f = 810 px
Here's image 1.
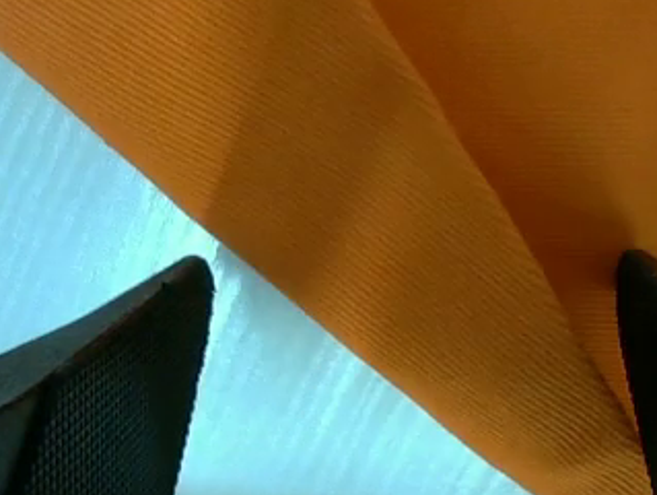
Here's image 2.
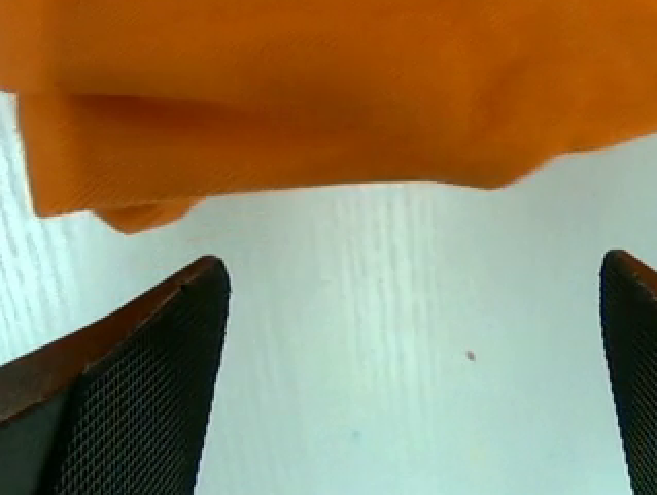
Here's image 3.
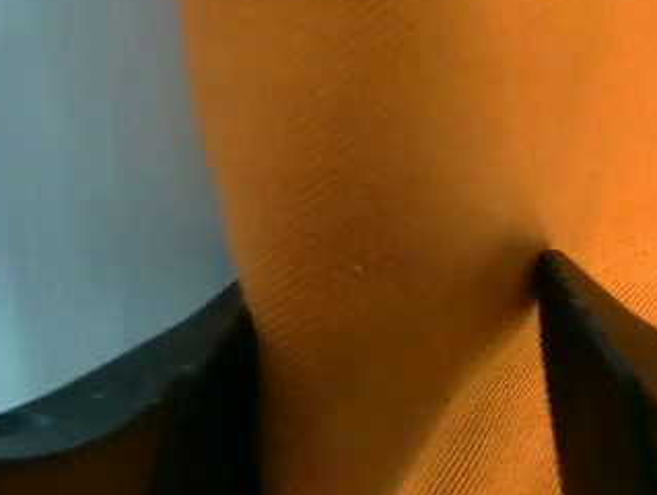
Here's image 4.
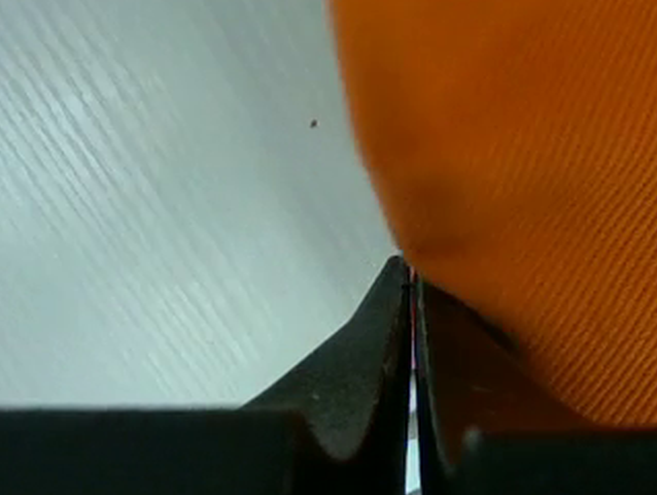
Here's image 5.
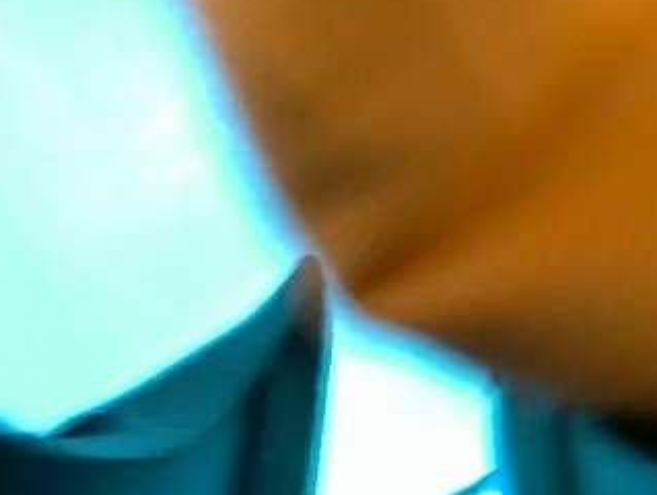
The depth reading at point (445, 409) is 234 millimetres.
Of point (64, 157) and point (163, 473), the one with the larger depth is point (64, 157).
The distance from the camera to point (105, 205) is 217 millimetres.
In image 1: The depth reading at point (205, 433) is 178 millimetres.
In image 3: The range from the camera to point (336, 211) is 126 millimetres.
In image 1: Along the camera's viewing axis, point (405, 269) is 142 millimetres out.
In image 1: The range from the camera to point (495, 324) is 143 millimetres.
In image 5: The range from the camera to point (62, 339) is 233 millimetres.
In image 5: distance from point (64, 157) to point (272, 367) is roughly 129 millimetres
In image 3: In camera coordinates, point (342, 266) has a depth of 128 millimetres.
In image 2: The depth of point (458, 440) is 297 millimetres.
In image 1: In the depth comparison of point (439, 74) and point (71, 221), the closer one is point (439, 74).
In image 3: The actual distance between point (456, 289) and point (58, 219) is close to 67 millimetres.
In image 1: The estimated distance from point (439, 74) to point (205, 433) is 91 millimetres.
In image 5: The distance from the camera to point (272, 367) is 105 millimetres.
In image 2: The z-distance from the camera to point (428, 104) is 216 millimetres.
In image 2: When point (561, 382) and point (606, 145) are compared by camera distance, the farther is point (561, 382).
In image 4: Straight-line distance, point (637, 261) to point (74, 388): 207 millimetres.
